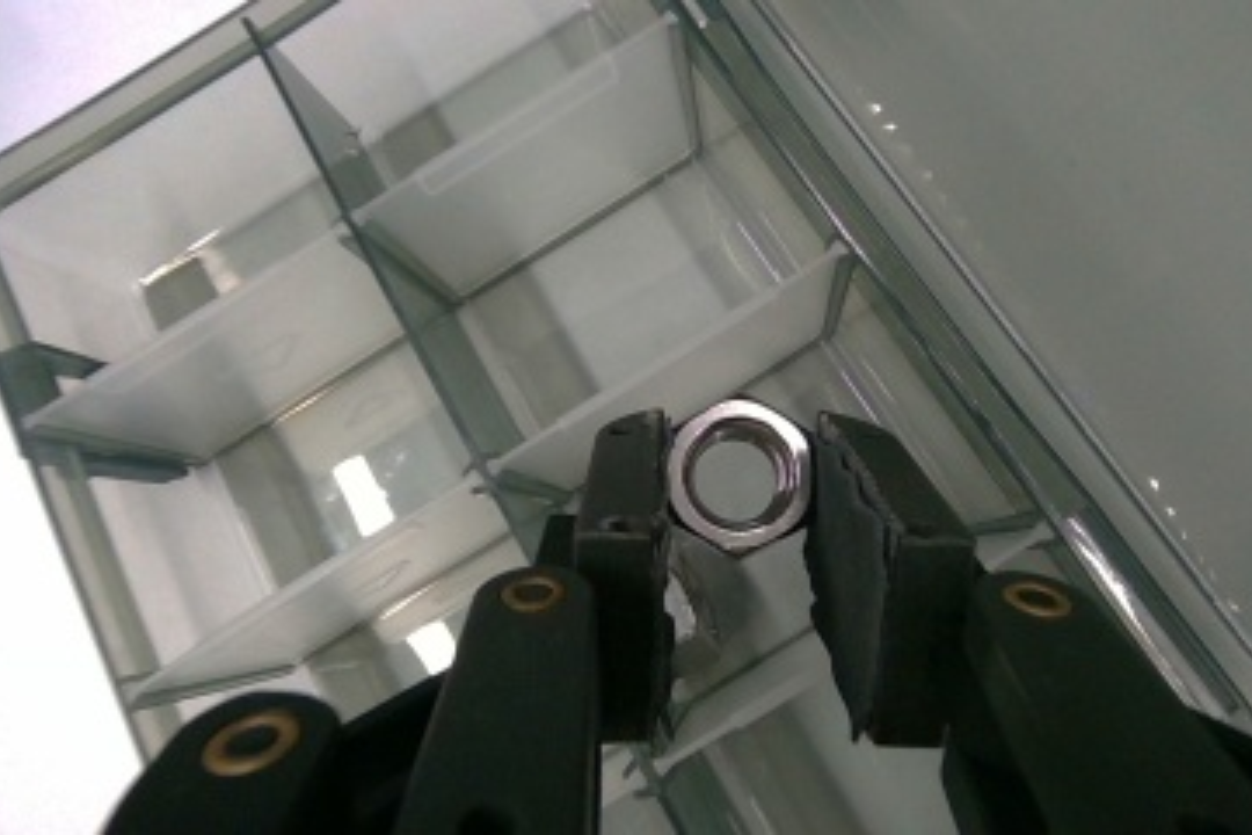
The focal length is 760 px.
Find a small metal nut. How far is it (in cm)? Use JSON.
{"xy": [742, 422], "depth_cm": 9.5}
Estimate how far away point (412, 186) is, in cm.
12.2
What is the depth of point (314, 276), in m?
0.127
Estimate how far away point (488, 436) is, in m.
0.125
